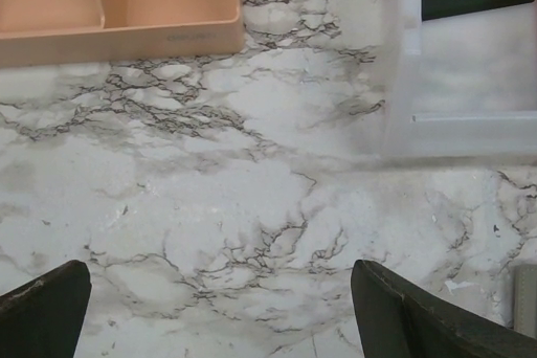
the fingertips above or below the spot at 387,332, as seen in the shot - Above
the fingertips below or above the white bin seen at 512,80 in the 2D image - Below
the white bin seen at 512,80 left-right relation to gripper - Right
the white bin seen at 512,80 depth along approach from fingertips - 6.8 in
